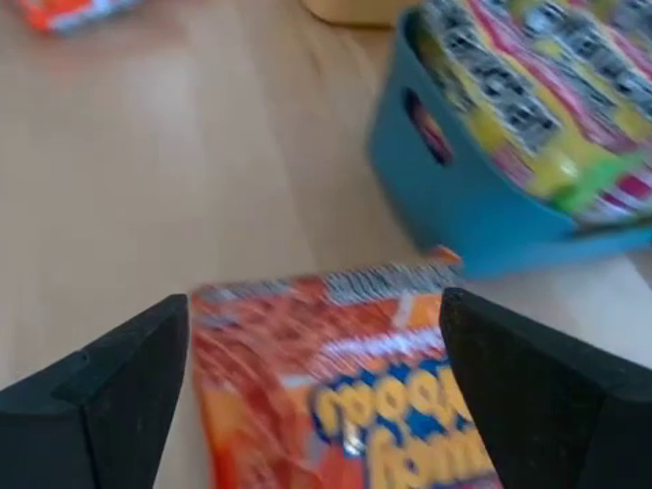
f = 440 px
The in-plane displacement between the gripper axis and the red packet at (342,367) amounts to 1.8cm to the right and 4.2cm down.
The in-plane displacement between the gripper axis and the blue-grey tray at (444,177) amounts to 7.2cm to the right and 1.3cm up.
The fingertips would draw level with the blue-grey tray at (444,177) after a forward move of 10.6cm.
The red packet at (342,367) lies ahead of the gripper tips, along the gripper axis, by 3.8cm.
